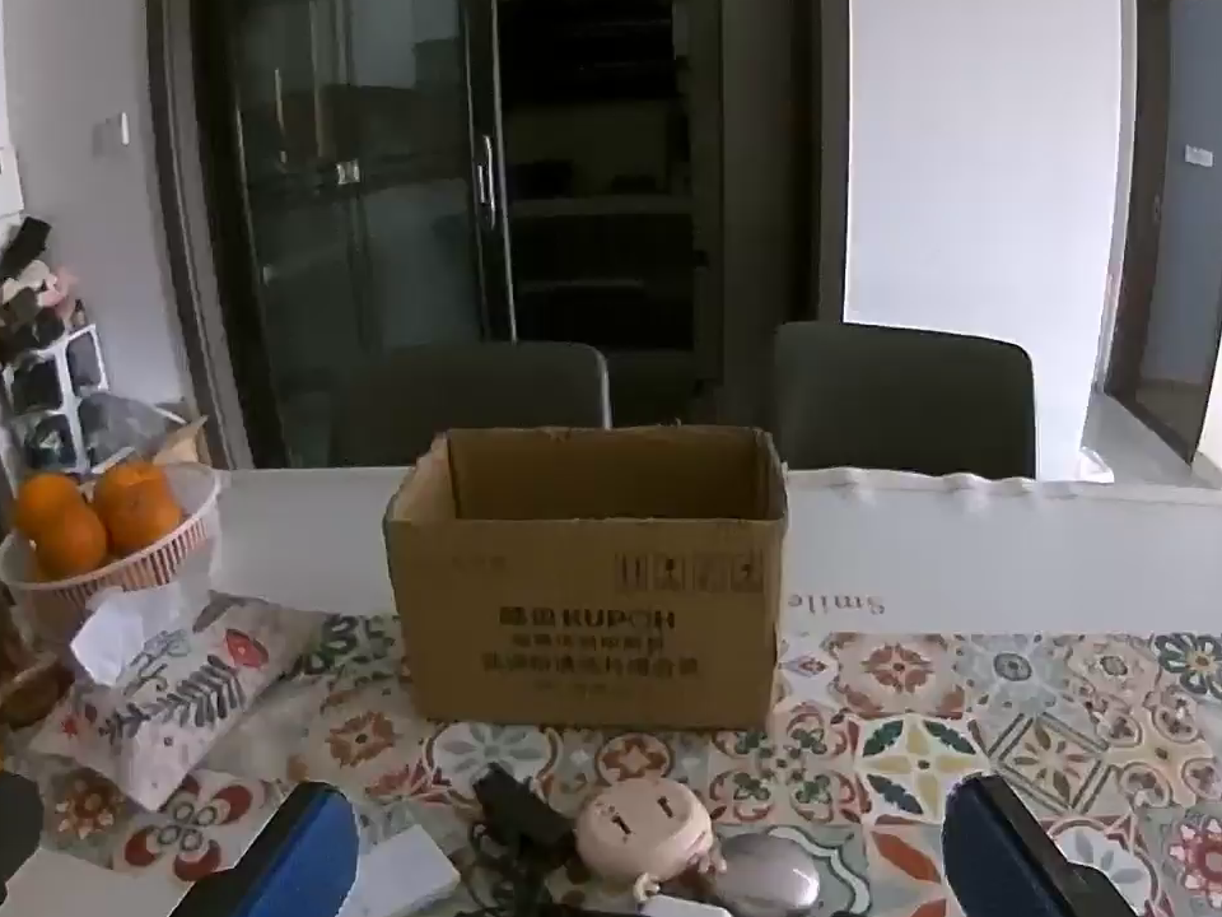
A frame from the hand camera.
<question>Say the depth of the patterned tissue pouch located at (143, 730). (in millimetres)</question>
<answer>about 421 millimetres</answer>
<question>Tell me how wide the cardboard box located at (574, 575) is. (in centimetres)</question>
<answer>about 22.6 centimetres</answer>
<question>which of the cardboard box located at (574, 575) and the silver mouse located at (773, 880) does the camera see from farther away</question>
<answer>the cardboard box</answer>
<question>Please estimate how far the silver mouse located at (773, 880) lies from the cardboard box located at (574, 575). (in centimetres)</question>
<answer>about 19.6 centimetres</answer>
